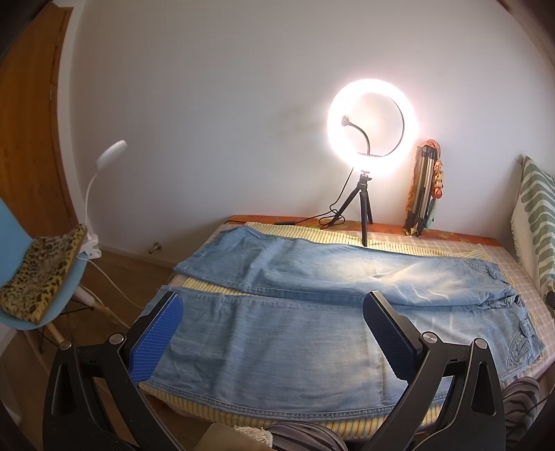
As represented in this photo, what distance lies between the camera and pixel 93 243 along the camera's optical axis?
1.543ft

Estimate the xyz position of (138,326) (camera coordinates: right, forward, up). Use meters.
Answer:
(-0.056, 0.069, -0.039)

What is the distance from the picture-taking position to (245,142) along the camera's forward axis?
24.23 inches

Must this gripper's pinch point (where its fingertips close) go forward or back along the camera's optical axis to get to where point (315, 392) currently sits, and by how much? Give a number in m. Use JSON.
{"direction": "forward", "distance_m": 0.079}

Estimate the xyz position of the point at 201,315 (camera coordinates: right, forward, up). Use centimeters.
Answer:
(-12.3, 33.3, -14.6)

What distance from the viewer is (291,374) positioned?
0.773ft

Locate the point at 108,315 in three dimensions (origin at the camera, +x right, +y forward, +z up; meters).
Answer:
(-0.624, 0.580, -0.320)

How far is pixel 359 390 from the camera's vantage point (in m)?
0.201

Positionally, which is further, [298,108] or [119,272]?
[119,272]

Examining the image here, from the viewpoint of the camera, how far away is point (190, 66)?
0.511 metres

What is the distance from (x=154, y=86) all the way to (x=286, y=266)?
2.548 feet

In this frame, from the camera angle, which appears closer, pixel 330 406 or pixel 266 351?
pixel 330 406

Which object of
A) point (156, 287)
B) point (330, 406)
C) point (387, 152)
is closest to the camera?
point (330, 406)

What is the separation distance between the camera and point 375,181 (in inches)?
23.69

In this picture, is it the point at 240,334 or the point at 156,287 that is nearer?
the point at 240,334

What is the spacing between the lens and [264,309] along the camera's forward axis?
0.348 metres

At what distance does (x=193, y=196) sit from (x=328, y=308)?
2.040 feet

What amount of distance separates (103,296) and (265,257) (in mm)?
955

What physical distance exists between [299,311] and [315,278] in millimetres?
92

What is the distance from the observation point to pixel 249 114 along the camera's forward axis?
0.570 m

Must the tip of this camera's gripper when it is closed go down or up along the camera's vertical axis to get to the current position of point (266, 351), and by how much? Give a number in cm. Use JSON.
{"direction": "down", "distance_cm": 13.8}

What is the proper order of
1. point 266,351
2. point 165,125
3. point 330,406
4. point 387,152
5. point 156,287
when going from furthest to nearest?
point 156,287 → point 165,125 → point 387,152 → point 266,351 → point 330,406

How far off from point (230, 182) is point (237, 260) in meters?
0.320

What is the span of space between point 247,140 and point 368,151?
35.6 centimetres

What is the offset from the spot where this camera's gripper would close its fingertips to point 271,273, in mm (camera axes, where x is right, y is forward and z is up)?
(-4, 301, -52)

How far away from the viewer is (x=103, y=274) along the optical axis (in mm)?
938

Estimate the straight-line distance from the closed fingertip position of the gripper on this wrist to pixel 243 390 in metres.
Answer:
0.190
